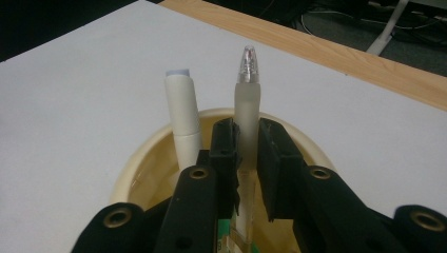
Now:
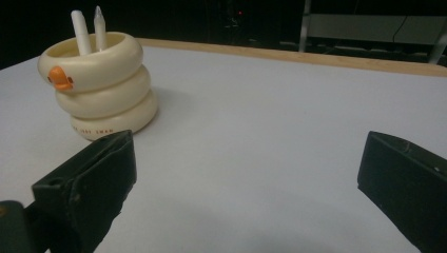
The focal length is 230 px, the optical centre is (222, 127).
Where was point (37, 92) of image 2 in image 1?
[85, 113]
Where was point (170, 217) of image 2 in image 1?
out of view
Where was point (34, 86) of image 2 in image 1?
[80, 97]
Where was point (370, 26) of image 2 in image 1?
out of view
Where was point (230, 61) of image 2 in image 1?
[393, 110]
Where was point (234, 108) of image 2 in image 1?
out of view
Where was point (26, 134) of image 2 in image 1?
[73, 237]
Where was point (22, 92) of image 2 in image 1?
[65, 107]
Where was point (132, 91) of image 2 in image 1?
out of view
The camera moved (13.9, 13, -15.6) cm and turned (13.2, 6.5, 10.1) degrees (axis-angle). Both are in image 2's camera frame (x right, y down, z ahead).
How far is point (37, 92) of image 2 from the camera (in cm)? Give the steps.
In image 1: (85, 113)
Lens distortion: small
With the camera's turn undone = (85, 113) rotated by (-13.2, -6.5, -10.1) degrees = (47, 197)
Parallax in y = 197 − 92 = 105 px
Pixels from centre = 197 − 127 = 70 px
Depth = (focal length × move down − pixels from centre × move ahead) ÷ parallax = (230 × 13 − 70 × (-15.6)) ÷ 105 = (2990 − (-1092)) ÷ 105 = 4082 ÷ 105 = 38.9 cm
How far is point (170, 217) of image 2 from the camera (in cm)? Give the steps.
In image 1: out of view, so can't triangulate
Depth ≈ 18.3 cm
